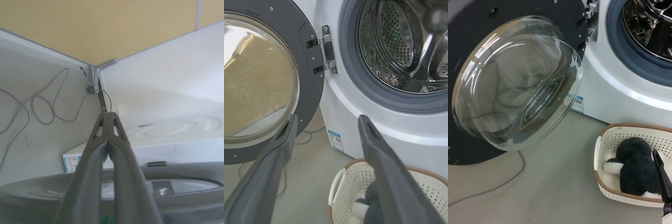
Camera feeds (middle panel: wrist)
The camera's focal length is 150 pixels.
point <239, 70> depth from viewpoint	32.3 cm
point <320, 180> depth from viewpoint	64.1 cm
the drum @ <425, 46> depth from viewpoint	62.7 cm
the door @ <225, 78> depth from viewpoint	31.4 cm
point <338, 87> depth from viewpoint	51.5 cm
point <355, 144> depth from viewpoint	60.2 cm
